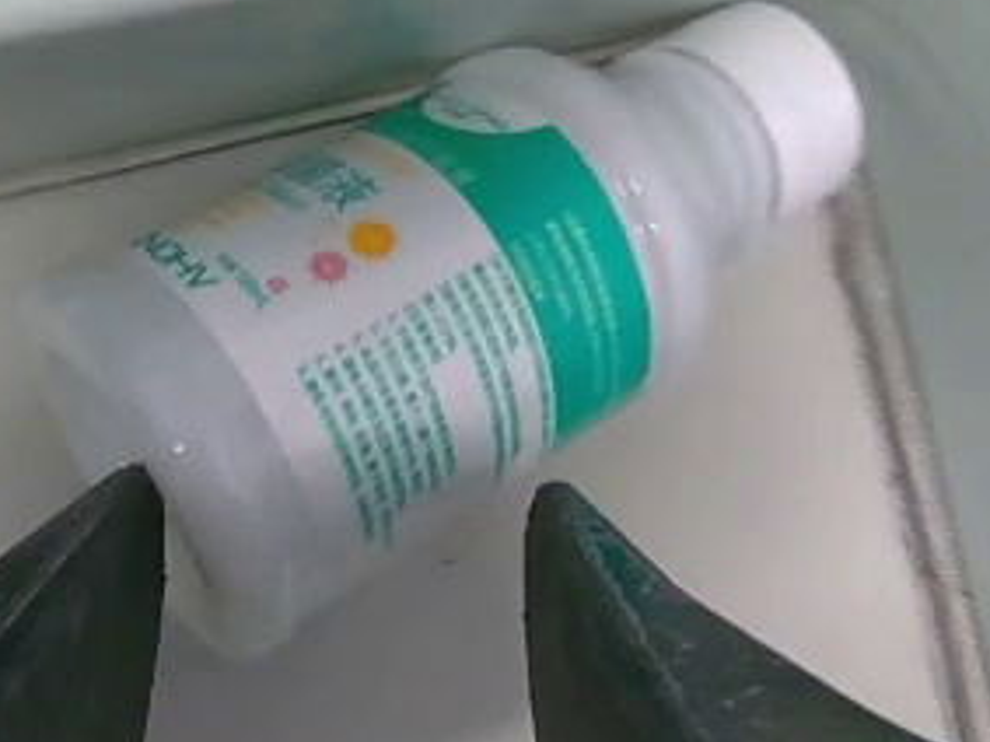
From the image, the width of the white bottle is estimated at 4.0 centimetres.
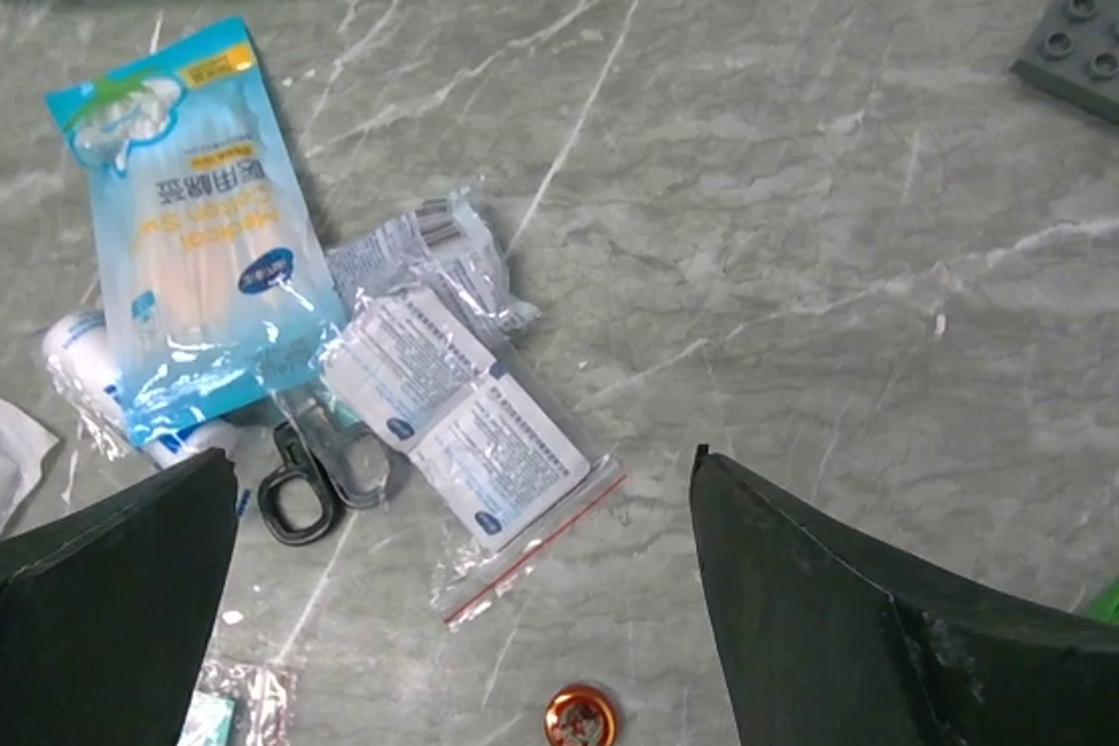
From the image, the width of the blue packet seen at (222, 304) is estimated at 8.6 centimetres.
